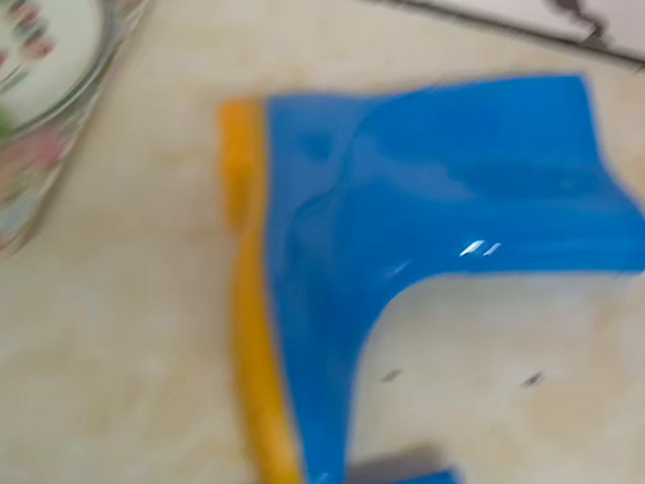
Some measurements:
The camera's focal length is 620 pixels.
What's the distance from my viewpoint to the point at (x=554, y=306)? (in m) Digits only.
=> 0.40
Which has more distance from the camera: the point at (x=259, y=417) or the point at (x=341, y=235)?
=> point at (x=341, y=235)
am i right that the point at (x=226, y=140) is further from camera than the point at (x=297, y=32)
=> No.
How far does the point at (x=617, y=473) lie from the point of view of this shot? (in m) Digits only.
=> 0.35
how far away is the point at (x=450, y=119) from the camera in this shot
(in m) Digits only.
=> 0.44
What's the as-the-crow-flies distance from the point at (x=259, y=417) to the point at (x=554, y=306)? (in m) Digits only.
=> 0.22
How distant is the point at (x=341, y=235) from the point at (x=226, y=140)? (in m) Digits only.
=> 0.09
